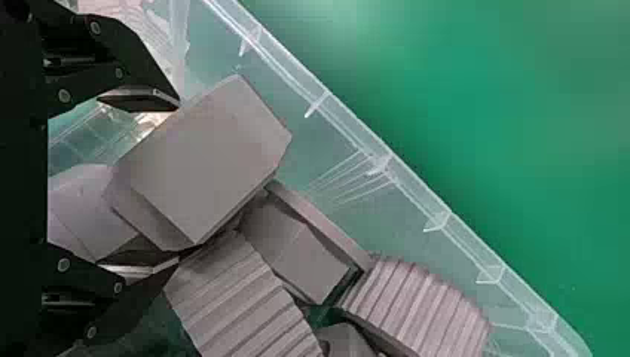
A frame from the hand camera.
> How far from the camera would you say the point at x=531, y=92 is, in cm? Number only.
38.5
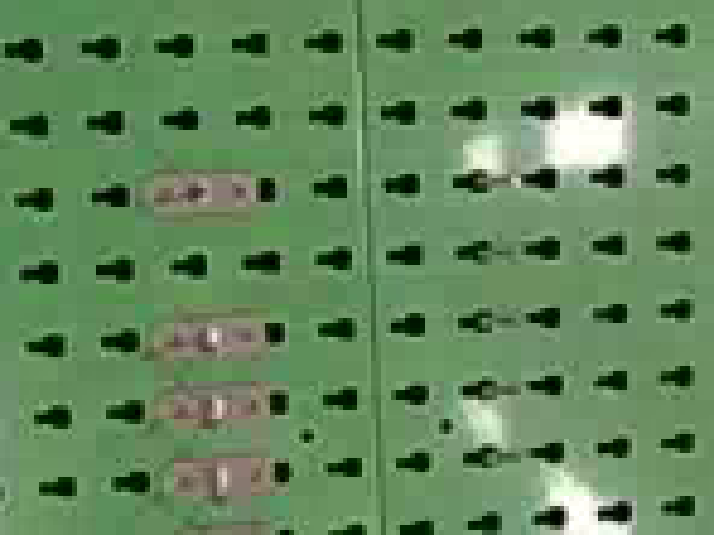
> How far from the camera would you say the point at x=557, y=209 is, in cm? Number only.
74.4
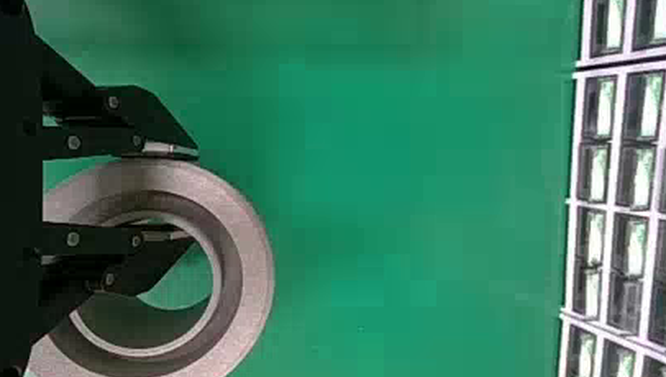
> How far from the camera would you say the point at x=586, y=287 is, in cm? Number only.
45.8
